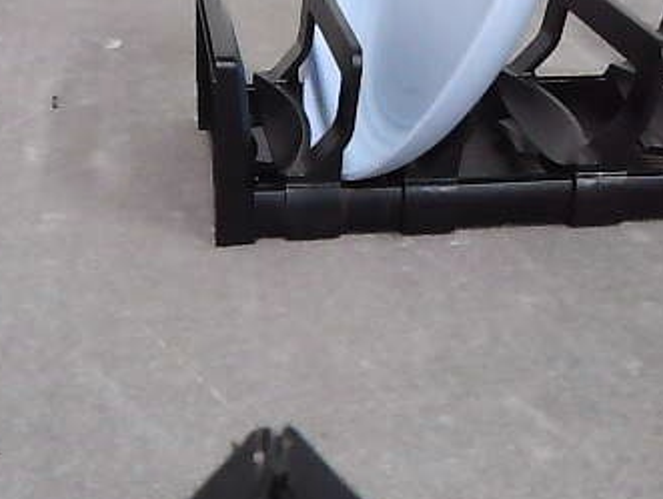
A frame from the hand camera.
The distance from the camera to the surface at <3, 193> is 39.0 cm.
The surface at <331, 289> lies at roughly 35.0 cm from the camera.
The nearer to the camera, of the surface at <349, 229> and the surface at <193, 321>, is the surface at <193, 321>.
Of the surface at <361, 3> and the surface at <469, 287>, the camera is closer to the surface at <469, 287>.
From where the picture was taken, the surface at <291, 169> is about 37.9 cm away.
